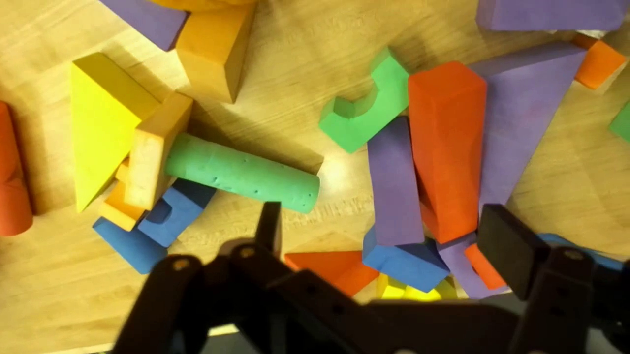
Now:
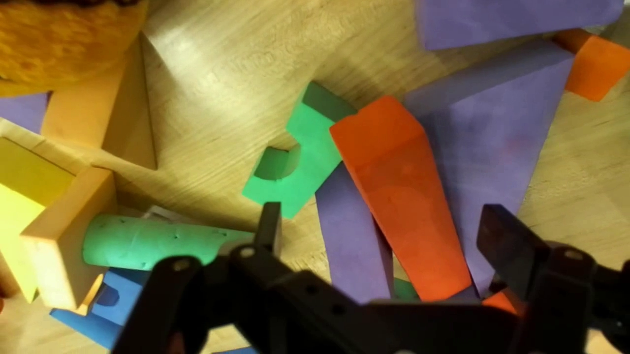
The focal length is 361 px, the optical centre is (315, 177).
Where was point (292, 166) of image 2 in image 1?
[365, 108]
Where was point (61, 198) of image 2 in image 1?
[159, 109]
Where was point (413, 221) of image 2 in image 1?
[455, 158]
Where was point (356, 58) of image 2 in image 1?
[426, 34]
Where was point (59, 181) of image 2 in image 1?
[146, 100]
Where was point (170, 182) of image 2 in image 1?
[241, 116]
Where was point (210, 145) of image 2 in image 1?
[288, 88]
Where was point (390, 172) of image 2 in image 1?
[454, 110]
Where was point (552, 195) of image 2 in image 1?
[545, 167]
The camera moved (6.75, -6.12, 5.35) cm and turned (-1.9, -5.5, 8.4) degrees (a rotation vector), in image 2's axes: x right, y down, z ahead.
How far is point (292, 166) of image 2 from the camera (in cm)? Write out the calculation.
Match in image 1: (365, 108)
Lens distortion: small
With the camera's turn undone = (365, 108) rotated by (1.9, 5.5, -8.4) degrees = (389, 85)
Parallax in x = 389 - 292 = 97 px
Pixels from centre = 389 - 315 = 74 px
Depth = (focal length * move right - pixels from centre * move ahead) / parallax = (361 * 6.75 - 74 * 5.35) / 97 = (2436.75 - 395.9) / 97 = 2040.85 / 97 = 21.0 cm
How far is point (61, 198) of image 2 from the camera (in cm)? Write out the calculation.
Match in image 1: (159, 109)
Lens distortion: small
With the camera's turn undone = (159, 109) rotated by (1.9, 5.5, -8.4) degrees = (189, 120)
Parallax in x = 189 - 61 = 128 px
Pixels from centre = 189 - 315 = -126 px
Depth = (focal length * move right - pixels from centre * move ahead) / parallax = (361 * 6.75 - (-126) * 5.35) / 128 = (2436.75 - (-674.1)) / 128 = 3110.85 / 128 = 24.3 cm
